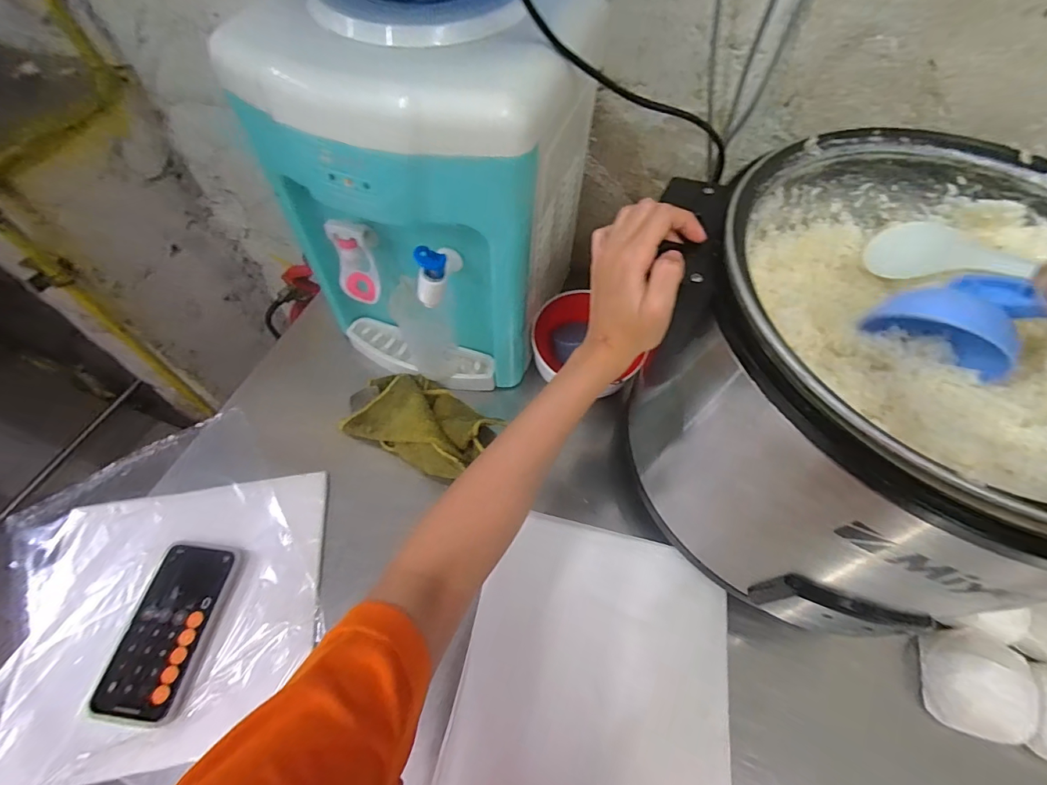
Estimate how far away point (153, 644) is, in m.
0.427
